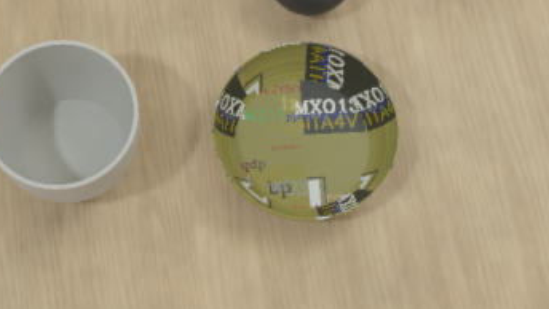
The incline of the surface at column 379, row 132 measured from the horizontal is 57 degrees.
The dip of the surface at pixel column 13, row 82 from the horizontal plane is 86 degrees.
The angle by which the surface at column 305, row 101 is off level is 0 degrees.
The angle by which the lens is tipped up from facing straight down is 17 degrees.
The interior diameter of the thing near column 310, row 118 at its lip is 12.8 centimeters.
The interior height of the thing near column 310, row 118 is 3.3 centimeters.
